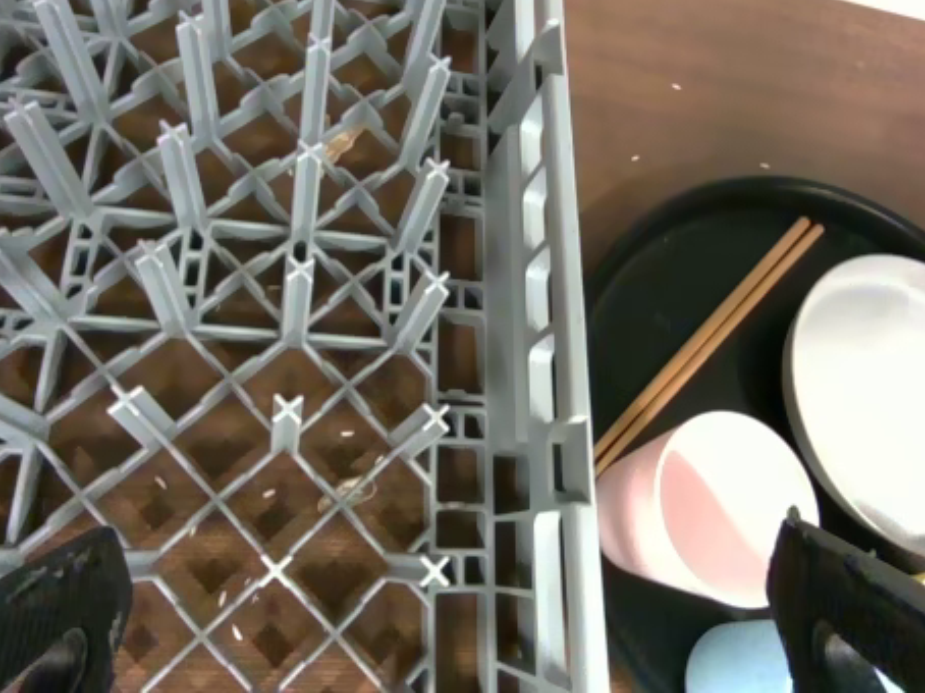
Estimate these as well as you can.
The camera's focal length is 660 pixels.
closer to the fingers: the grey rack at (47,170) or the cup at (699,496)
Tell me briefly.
The cup is closer.
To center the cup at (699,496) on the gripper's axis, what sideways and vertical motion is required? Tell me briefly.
Go 0.109 m to the right and 0.123 m down.
